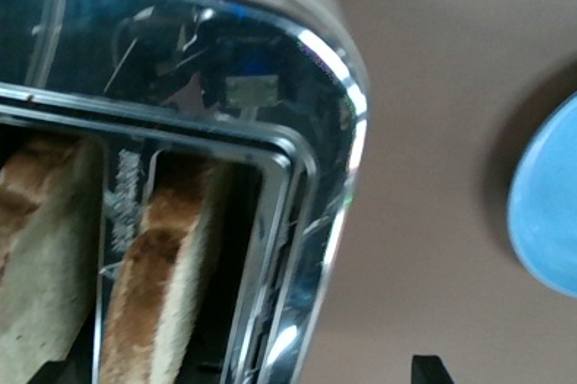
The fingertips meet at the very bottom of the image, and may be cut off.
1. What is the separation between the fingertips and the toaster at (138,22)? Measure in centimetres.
I estimate 10.5 centimetres.
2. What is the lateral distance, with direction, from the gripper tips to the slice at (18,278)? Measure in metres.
Just about 0.070 metres to the left.
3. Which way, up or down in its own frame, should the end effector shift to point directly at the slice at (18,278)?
The gripper should go up.
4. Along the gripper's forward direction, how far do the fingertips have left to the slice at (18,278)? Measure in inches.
Approximately 0.3 inches.
